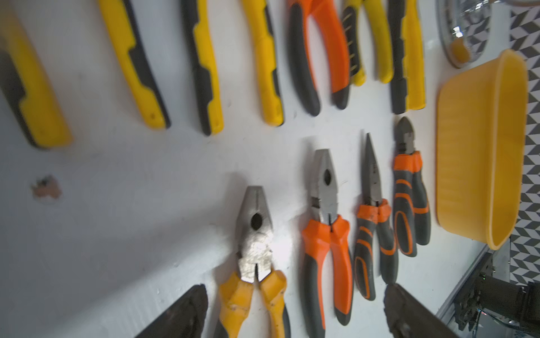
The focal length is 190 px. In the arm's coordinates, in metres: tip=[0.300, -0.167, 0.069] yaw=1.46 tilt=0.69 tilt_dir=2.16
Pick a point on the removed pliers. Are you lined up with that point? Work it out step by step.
Removed pliers: at (254, 223)
Spot straight below the gripper: (254, 256)
Gap right in the image ~ 0.002 m
Gap up in the image ~ 0.020 m
Image right, in the arm's axes = (cos(yaw), sin(yaw)) = (cos(1.46), sin(1.46)) = (0.111, 0.994)
Image up, in the arm's axes = (-sin(yaw), cos(yaw)) = (-0.994, 0.111)
Move = gap right * image right + gap up * image up = 0.002 * (0.111, 0.994) + 0.020 * (-0.994, 0.111) = (-0.020, 0.004) m
Target = tip + move = (0.300, -0.167) + (-0.020, 0.004) = (0.280, -0.163) m
Distance to move = sqrt((-0.020)**2 + 0.004**2) = 0.02040 m
Lined up (within 0.02 m)? 0.02040 >= 0.02, so no
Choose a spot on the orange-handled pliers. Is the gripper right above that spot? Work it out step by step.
Orange-handled pliers: at (325, 234)
Spot straight below the gripper: (254, 256)
Gap right in the image ~ 0.061 m
Gap up in the image ~ 0.006 m
Image right, in the arm's axes = (cos(yaw), sin(yaw)) = (cos(1.46), sin(1.46)) = (0.111, 0.994)
Image up, in the arm's axes = (-sin(yaw), cos(yaw)) = (-0.994, 0.111)
Move = gap right * image right + gap up * image up = 0.061 * (0.111, 0.994) + 0.006 * (-0.994, 0.111) = (0.001, 0.061) m
Target = tip + move = (0.300, -0.167) + (0.001, 0.061) = (0.301, -0.106) m
Distance to move = sqrt(0.001**2 + 0.061**2) = 0.061 m
Lined up (within 0.02 m)? 0.061 >= 0.02, so no
